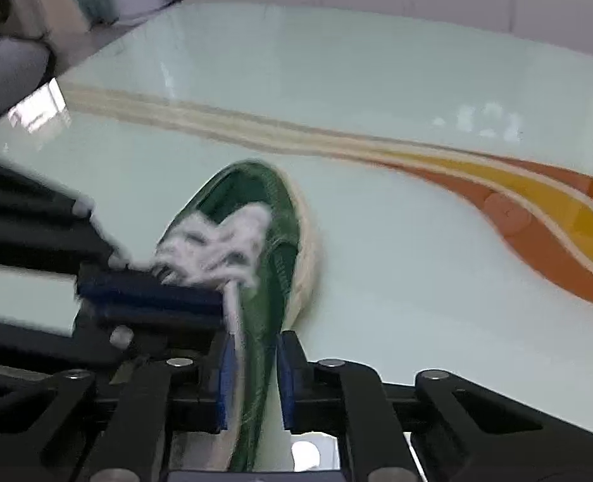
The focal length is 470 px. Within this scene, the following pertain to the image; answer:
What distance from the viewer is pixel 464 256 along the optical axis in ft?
1.076

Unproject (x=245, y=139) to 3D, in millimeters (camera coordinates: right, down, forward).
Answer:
(-49, -99, 452)

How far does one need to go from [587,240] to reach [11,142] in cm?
64.0

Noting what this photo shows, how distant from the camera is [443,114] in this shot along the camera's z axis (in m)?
0.452

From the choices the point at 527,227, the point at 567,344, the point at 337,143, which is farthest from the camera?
the point at 337,143

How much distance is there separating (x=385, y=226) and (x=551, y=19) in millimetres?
1629

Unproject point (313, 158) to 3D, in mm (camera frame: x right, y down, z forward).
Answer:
(16, -74, 421)

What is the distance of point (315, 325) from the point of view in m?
0.300

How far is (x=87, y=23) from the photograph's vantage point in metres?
2.144

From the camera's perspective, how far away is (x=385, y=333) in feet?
0.958

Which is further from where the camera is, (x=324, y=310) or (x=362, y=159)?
(x=362, y=159)

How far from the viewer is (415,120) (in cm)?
44.9

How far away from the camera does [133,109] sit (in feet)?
1.720

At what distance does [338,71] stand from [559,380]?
417 millimetres

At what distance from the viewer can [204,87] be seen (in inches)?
21.20

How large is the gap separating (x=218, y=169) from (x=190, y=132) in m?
0.078

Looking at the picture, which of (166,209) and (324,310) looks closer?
(324,310)

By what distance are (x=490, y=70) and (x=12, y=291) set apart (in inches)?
22.15

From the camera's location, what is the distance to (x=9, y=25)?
2323mm

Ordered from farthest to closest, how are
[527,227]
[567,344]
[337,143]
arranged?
[337,143]
[527,227]
[567,344]

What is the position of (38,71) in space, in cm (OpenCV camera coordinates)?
(-62.4, -41.6, 97.3)

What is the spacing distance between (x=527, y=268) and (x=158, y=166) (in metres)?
0.338

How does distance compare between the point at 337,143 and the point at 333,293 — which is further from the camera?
the point at 337,143
